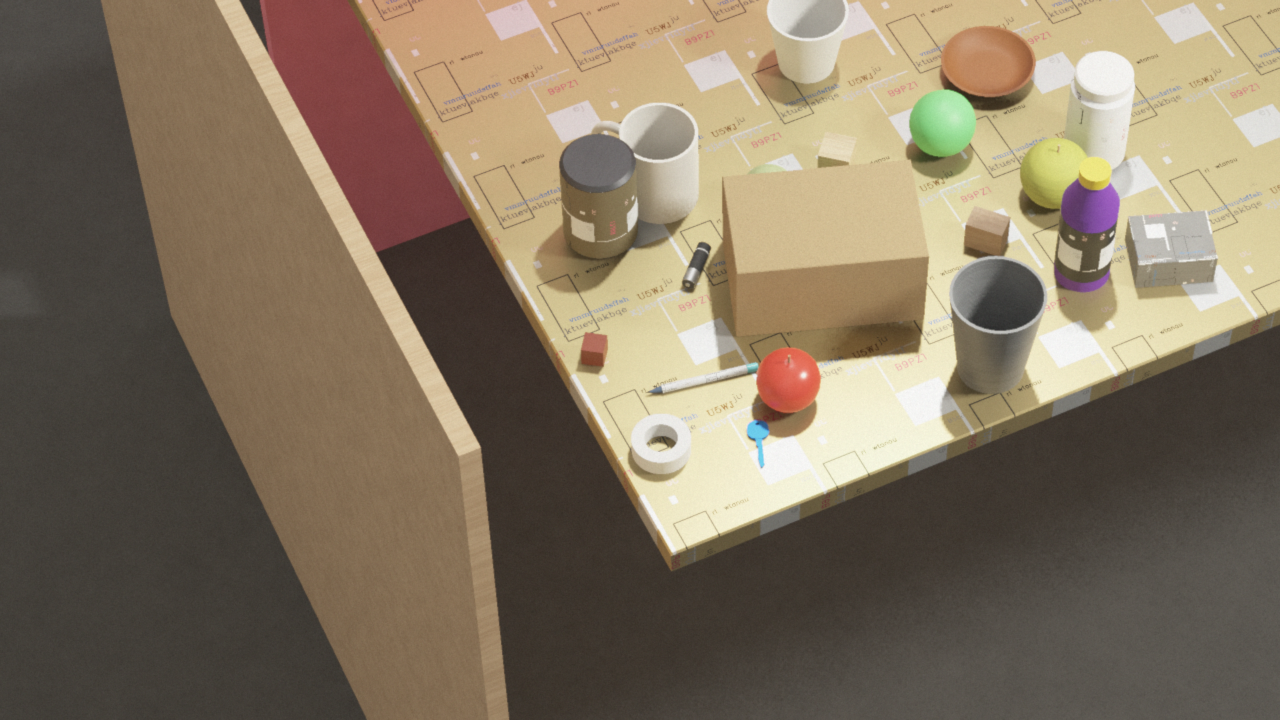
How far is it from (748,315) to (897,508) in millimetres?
978

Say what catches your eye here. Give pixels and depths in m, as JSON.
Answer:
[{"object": "battery", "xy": [696, 265], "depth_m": 3.202}, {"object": "bottle", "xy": [1087, 228], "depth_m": 3.112}]

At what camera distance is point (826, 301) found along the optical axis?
313.5 cm

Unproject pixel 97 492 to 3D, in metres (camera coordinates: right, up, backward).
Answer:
(-0.678, -0.166, -4.108)

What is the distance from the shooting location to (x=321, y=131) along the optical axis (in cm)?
410.2

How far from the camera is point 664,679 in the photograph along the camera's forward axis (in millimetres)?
3928

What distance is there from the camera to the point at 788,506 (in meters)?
3.049

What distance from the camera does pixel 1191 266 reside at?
3.171 metres

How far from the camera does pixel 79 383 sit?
421.0 cm

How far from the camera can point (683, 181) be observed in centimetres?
321.3

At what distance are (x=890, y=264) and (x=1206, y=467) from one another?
112.3 cm

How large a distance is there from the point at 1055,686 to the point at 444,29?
1.127 m

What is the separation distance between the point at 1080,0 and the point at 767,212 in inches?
19.73

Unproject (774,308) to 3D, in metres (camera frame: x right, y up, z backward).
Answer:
(0.128, 0.049, -3.136)

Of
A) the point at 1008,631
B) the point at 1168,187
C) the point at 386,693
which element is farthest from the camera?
the point at 1008,631

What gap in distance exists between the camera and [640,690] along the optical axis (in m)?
3.920

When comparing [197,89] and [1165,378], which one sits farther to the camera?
[1165,378]

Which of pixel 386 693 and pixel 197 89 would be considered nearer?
pixel 197 89
